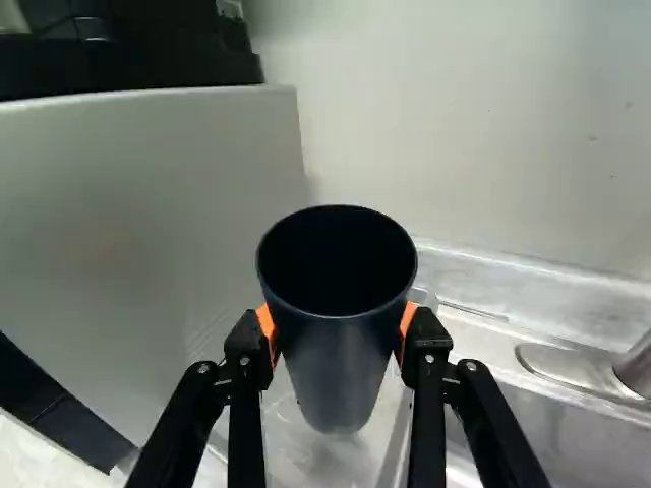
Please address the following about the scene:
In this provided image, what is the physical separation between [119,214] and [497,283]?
47.1 centimetres

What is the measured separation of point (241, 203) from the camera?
0.282 m

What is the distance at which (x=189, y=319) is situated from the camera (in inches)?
9.98

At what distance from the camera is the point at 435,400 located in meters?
0.103

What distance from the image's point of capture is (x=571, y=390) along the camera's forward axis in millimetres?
288

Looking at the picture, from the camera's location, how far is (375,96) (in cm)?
34.9

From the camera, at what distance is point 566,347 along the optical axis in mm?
342

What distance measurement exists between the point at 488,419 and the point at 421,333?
0.133 feet

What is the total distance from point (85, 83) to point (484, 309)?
533mm

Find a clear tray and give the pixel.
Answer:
(296, 447)

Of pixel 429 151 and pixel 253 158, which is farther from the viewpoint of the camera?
pixel 429 151

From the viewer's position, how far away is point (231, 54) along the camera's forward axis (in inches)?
10.36

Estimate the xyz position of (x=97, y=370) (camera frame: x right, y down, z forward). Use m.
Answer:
(-0.185, 0.091, 0.186)

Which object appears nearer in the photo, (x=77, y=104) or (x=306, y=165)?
(x=77, y=104)

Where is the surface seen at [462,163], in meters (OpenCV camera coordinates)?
(0.183, -0.130, 0.345)

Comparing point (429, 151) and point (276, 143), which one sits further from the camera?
point (429, 151)

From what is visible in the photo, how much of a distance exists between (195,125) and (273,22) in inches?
10.66

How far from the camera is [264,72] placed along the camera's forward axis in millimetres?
400
